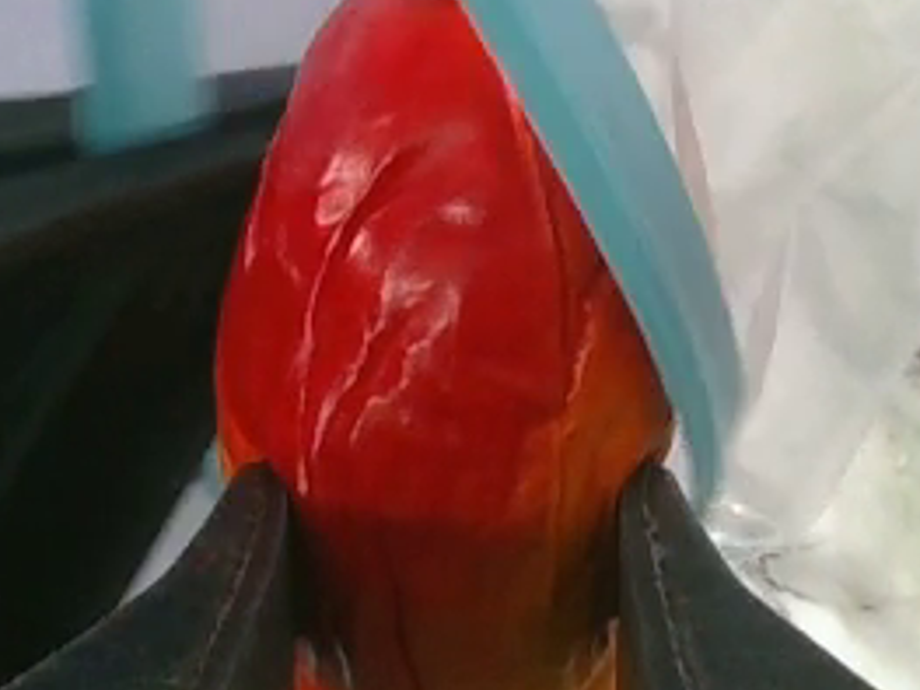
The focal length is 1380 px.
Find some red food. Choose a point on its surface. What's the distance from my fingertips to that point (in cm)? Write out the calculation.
Where the fingertips would meet: at (477, 498), depth ~ 14.9 cm
Red food: at (435, 369), depth ~ 12.5 cm
Forward = object depth - fingertip depth = 12.5 - 14.9 = -2.4 cm
Right of the fingertips ~ -0.3 cm
Down from the fingertips ~ -1.5 cm
Distance = sqrt(forward**2 + right**2 + down**2) = sqrt((-2.4)**2 + (-0.3)**2 + (-1.5)**2) = 2.8 cm
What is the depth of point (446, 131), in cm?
12.6
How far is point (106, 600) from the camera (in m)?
0.168
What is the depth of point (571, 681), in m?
0.138
